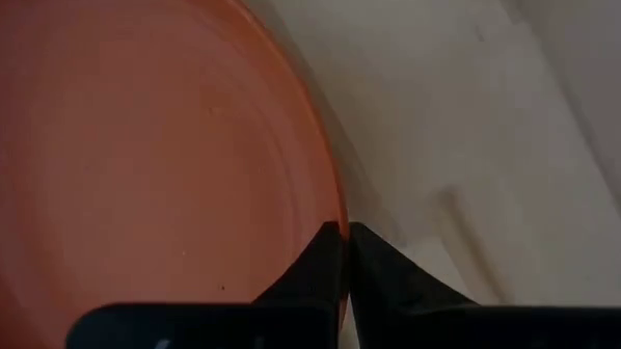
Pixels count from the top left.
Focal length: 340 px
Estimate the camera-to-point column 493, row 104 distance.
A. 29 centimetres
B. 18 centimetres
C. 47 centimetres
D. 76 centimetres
B

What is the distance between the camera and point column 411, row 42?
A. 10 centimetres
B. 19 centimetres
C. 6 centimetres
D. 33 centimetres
B

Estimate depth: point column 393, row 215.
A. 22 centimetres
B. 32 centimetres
A

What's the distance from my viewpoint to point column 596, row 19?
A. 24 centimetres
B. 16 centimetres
B

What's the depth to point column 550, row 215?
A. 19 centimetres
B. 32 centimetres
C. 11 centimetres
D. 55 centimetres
A

